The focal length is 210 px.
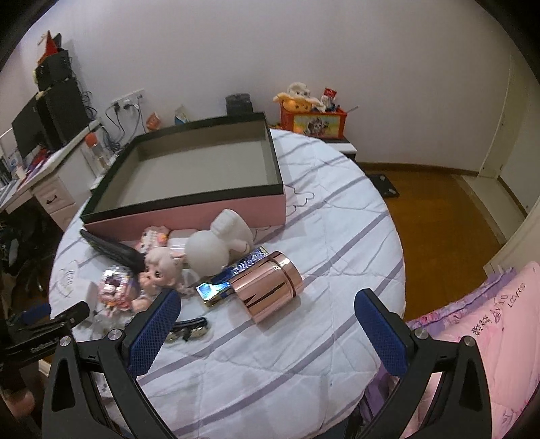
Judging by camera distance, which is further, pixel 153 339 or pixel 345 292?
pixel 345 292

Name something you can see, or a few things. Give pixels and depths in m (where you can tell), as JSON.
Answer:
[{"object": "red toy bin", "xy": [317, 118], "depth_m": 0.918}, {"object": "rose-gold cylinder", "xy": [270, 287], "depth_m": 0.163}, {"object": "shiny blue packet", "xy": [233, 274]}, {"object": "black remote", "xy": [111, 252], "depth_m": 0.186}, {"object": "black hair clip", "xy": [189, 329], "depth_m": 0.165}, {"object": "small doll", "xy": [160, 270], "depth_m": 0.174}]

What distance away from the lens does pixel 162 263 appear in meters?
0.175

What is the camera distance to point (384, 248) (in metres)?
0.216

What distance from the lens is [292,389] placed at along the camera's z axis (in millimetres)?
134

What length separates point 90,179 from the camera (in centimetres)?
84.7

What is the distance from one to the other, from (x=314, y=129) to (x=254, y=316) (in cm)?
103.8

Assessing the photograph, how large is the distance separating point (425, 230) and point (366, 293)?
1.456 m

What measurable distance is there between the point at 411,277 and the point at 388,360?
3.835 feet

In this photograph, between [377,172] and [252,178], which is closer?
[252,178]

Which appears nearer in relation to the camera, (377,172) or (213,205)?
(213,205)

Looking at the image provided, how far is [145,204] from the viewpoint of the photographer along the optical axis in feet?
0.669

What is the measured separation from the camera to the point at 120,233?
0.749 feet

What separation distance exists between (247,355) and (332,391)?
81 mm

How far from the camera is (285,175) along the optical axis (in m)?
0.308

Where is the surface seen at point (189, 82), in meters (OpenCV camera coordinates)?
(-0.420, -0.815, 0.873)

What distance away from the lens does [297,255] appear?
0.220 meters

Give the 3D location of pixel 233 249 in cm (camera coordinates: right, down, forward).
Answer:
(-3.1, 1.7, 19.7)
